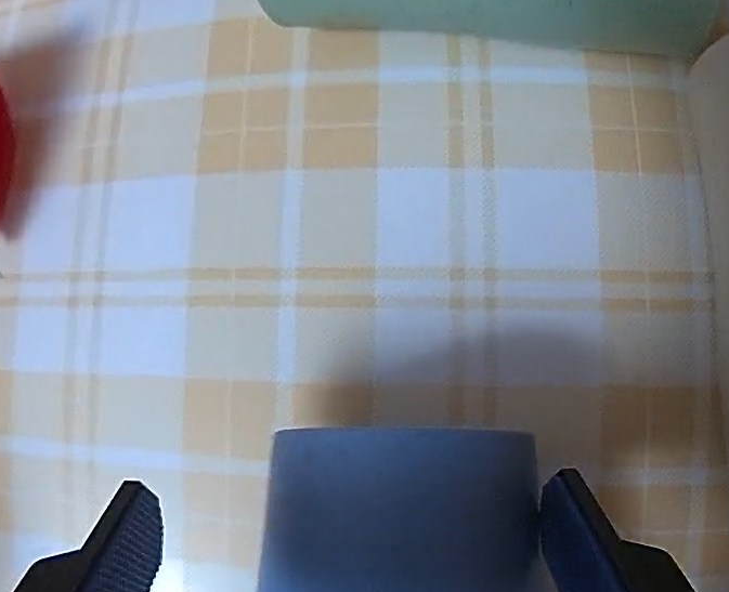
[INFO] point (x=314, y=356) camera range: 16.6 centimetres
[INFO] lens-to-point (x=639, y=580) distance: 7.9 centimetres
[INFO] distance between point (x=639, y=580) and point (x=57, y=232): 17.3 centimetres
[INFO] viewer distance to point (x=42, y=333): 17.8 centimetres
